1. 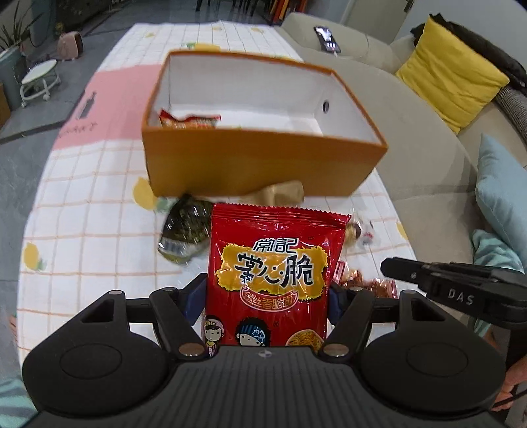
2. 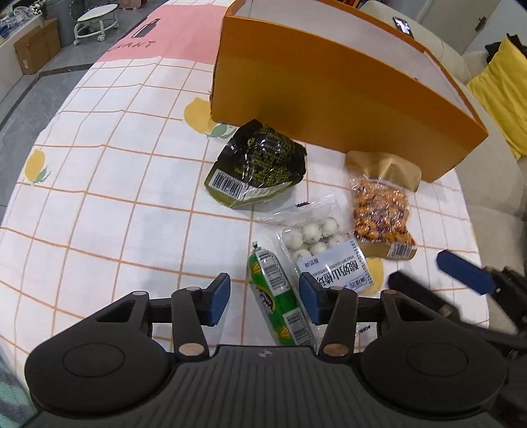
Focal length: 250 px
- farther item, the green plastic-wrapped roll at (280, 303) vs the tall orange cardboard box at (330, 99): the tall orange cardboard box
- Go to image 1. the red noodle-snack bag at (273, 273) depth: 12.6 centimeters
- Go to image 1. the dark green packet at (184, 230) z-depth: 25.6 centimeters
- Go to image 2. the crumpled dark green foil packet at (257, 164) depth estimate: 18.6 centimeters
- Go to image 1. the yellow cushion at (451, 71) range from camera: 61.3 centimeters
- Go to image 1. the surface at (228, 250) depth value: 13.1 centimeters
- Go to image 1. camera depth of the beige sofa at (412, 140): 54.3 centimeters
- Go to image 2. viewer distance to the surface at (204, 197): 19.3 centimeters
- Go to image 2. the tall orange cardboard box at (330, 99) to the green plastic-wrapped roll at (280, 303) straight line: 16.6 centimeters
